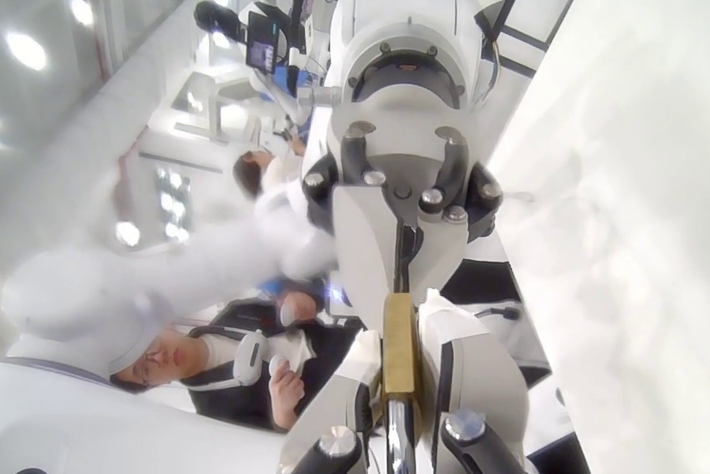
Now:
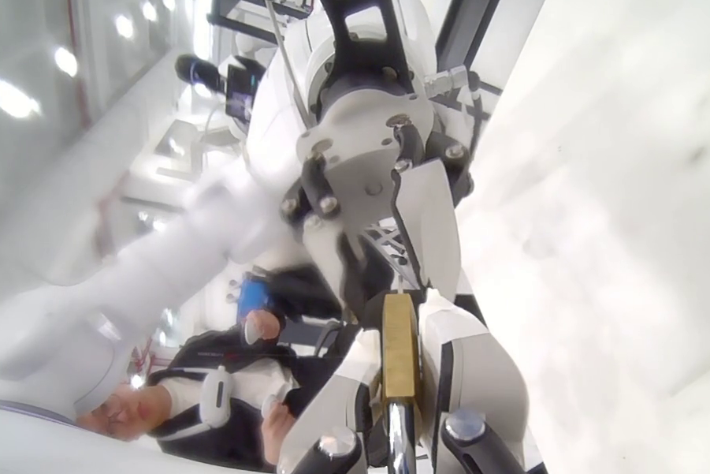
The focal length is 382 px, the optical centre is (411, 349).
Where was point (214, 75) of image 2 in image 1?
[234, 23]
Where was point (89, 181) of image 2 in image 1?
[108, 136]
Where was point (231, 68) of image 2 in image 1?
[251, 15]
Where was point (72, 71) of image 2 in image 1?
[88, 21]
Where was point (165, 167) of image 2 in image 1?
[183, 122]
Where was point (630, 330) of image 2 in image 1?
[685, 308]
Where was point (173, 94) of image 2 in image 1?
[191, 44]
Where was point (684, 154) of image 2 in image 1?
out of view
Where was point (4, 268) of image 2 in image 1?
[27, 224]
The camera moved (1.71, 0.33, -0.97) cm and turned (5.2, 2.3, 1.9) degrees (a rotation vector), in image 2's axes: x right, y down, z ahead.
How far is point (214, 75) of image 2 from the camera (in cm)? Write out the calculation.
Match in image 1: (234, 23)
Lens distortion: too large to triangulate
Depth ≈ 210.1 cm
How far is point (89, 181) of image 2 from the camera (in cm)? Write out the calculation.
Match in image 1: (108, 136)
Lens distortion: too large to triangulate
Depth ≈ 397.7 cm
